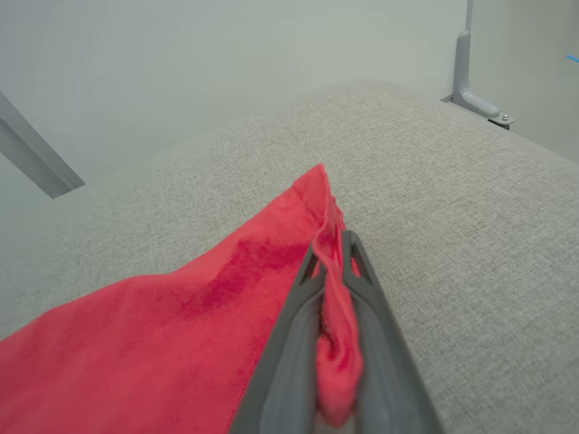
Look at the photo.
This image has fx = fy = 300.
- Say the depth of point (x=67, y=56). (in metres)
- About 0.514 metres
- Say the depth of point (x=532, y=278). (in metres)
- About 0.136 metres
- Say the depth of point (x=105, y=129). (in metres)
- About 0.598 metres
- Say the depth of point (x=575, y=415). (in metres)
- About 0.096 metres
